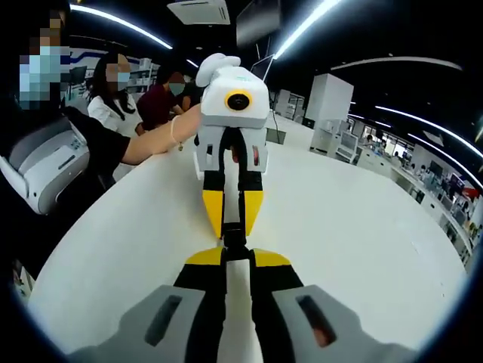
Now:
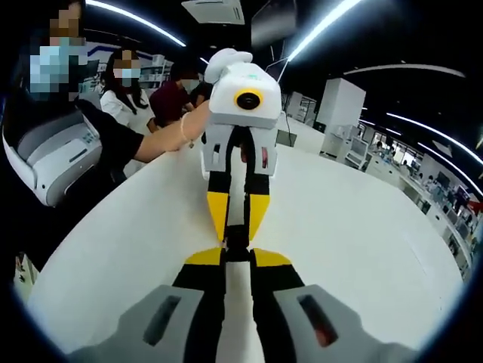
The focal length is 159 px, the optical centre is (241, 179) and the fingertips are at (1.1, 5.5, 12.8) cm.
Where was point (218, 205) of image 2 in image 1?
[214, 203]
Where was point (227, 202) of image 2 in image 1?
[222, 199]
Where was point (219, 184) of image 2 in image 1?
[214, 182]
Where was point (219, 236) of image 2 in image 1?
[216, 234]
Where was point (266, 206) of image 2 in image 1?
[260, 202]
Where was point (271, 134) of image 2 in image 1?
[261, 134]
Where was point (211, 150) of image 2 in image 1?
[204, 150]
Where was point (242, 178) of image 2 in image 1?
[235, 177]
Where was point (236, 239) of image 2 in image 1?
[233, 236]
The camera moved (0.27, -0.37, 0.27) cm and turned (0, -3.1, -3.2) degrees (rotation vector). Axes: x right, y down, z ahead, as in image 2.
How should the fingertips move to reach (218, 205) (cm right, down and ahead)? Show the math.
Match in image 1: (214, 203)
Lens distortion: small
With the camera's turn undone = (214, 203) rotated by (0, 3.1, 3.2) degrees = (221, 202)
Disparity in x = 221 − 218 = 3 px, too small to triangulate
Depth by eye ≈ 15.3 cm
Right of the camera = (x − centre x) × depth ÷ focal length = (218 − 241) × 15.3 ÷ 159 = -2.2 cm
Down from the camera = (y − centre y) × depth ÷ focal length = (205 − 179) × 15.3 ÷ 159 = 2.5 cm
From the fingertips = (right, down, depth) − fingertips = (-2.2, 2.5, 15.3) − (1.1, 5.5, 12.8) = (-3.3, -3.0, 2.5) cm
Between the fingers? no
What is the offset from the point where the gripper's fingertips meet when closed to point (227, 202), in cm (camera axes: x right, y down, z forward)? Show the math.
Match in image 1: (222, 199)
Lens distortion: small
With the camera's turn undone = (222, 199) rotated by (0, 3.1, 3.2) degrees = (230, 198)
Disparity in y = 198 − 202 = -4 px, too small to triangulate
Depth by eye ≈ 15.5 cm
Right of the camera = (x − centre x) × depth ÷ focal length = (227 − 241) × 15.5 ÷ 159 = -1.4 cm
Down from the camera = (y − centre y) × depth ÷ focal length = (202 − 179) × 15.5 ÷ 159 = 2.2 cm
From the fingertips = (right, down, depth) − fingertips = (-1.4, 2.2, 15.5) − (1.1, 5.5, 12.8) = (-2.5, -3.3, 2.7) cm
Between the fingers? no
